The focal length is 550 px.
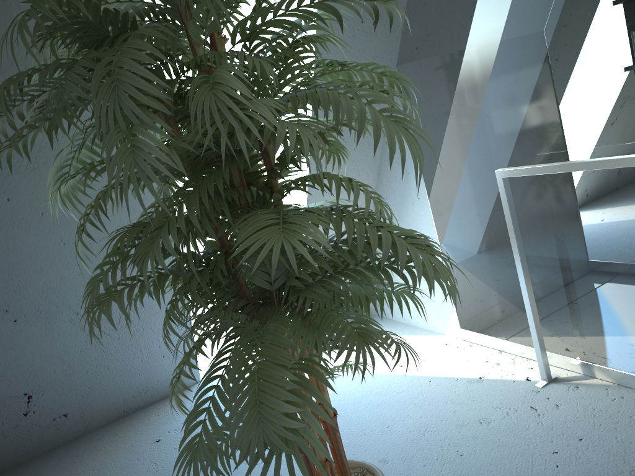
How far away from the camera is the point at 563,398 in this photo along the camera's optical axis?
2.02 m

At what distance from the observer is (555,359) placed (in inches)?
88.0

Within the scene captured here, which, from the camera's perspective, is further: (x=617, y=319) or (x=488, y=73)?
(x=488, y=73)

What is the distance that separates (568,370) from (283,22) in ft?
5.79

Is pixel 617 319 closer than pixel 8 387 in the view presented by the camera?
Yes

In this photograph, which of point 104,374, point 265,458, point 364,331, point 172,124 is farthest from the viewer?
point 104,374

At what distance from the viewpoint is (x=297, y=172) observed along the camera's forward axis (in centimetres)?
272

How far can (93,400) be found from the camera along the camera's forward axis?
109 inches

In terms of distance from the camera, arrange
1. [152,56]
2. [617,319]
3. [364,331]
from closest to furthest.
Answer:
[364,331] → [152,56] → [617,319]

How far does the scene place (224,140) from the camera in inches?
33.5

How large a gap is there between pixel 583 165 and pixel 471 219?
0.74 meters

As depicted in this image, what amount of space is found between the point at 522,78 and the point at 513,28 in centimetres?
17

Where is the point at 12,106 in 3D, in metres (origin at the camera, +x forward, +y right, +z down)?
(1.24, -0.69, -0.30)

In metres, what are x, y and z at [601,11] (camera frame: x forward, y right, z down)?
(1.62, 0.84, -0.67)

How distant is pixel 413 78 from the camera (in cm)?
243

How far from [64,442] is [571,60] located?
289 cm

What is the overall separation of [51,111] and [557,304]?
1876 millimetres

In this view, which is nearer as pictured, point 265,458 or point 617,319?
point 265,458

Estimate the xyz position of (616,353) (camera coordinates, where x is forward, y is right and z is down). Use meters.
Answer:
(1.97, 1.07, 0.42)

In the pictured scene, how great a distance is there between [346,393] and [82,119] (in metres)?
1.60

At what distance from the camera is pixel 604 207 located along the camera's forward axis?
1825 millimetres

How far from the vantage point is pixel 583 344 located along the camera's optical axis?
2.09 metres

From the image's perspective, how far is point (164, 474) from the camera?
228 cm
